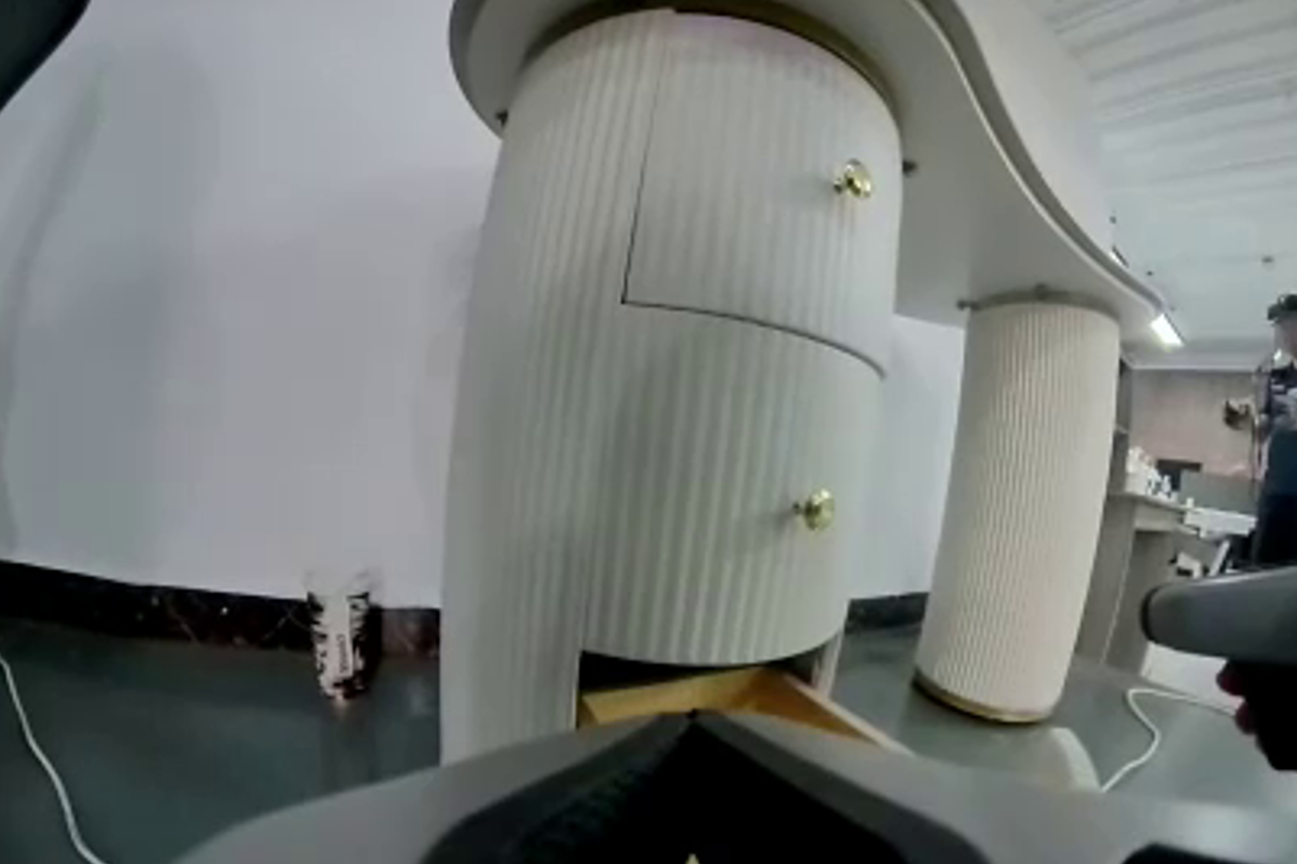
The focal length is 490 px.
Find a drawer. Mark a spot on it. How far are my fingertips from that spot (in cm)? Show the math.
Where the fingertips would meet: at (710, 708), depth ~ 11.0 cm
Drawer: at (732, 422), depth ~ 29.2 cm
Forward = object depth - fingertip depth = 29.2 - 11.0 = 18.2 cm
Right of the fingertips ~ 2.5 cm
Down from the fingertips ~ -9.1 cm
Total distance = sqrt(forward**2 + right**2 + down**2) = sqrt(18.2**2 + 2.5**2 + (-9.1)**2) = 20.5 cm
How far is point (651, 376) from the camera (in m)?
0.284
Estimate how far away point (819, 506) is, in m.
0.302
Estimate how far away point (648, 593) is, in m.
0.298
